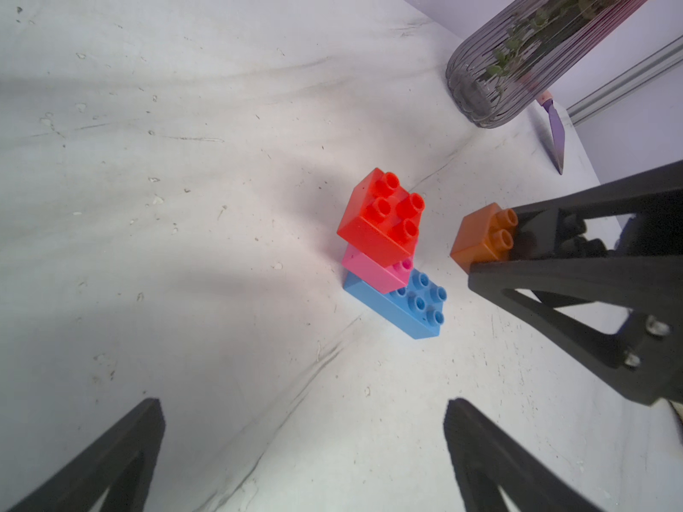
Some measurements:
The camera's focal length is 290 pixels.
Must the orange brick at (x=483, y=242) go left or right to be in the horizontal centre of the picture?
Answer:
left
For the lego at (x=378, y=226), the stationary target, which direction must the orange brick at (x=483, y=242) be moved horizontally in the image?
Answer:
left
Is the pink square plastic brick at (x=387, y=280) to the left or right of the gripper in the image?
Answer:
right
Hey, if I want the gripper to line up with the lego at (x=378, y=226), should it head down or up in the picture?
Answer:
up
